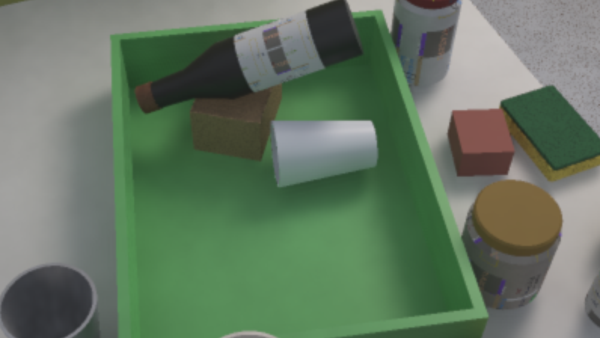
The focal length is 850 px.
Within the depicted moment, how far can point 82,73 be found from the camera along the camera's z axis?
99.1cm

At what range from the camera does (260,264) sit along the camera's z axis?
0.816m

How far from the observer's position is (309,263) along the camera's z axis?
81.8 cm

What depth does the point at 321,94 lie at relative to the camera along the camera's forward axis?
3.182ft

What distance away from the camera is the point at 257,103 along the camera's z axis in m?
0.876

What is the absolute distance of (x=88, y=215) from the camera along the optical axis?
85.6 centimetres

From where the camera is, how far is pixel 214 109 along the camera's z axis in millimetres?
870

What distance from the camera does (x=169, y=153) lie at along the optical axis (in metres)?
0.908
